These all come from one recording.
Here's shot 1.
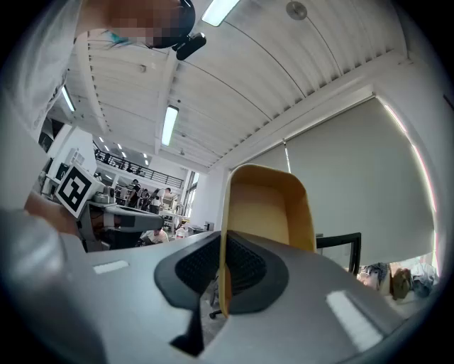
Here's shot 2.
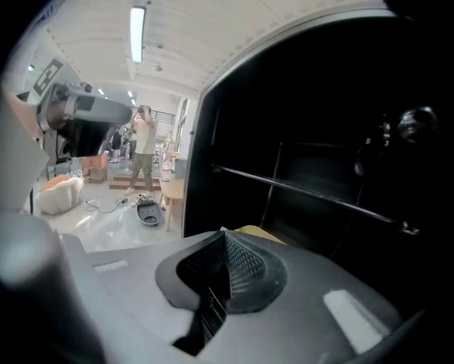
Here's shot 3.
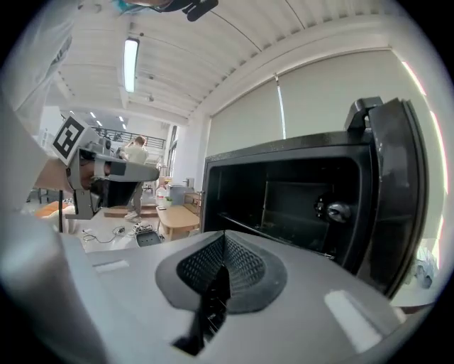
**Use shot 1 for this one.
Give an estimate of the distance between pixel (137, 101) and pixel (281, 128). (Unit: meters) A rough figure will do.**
around 2.8 metres

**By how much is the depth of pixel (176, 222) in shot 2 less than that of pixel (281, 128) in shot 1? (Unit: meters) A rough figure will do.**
0.4 metres

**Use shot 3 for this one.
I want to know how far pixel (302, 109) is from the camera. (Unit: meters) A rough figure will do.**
around 0.9 metres

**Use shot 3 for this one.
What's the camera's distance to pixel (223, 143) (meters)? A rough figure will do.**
around 2.0 metres

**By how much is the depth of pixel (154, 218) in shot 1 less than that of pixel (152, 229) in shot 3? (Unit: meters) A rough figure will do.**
1.2 metres

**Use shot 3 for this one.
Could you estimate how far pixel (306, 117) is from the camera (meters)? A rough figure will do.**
around 0.9 metres

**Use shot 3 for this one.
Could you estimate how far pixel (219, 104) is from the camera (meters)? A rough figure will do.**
around 2.0 metres

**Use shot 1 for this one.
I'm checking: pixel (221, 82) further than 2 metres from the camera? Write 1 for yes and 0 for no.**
0

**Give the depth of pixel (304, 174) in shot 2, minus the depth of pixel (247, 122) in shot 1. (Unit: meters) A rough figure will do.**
-1.6 metres

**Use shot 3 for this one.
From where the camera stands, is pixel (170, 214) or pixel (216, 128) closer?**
pixel (170, 214)

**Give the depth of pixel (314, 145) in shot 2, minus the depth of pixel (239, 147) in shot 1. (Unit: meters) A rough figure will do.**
-2.2 metres

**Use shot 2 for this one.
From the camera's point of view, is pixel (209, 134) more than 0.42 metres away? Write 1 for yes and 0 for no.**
0

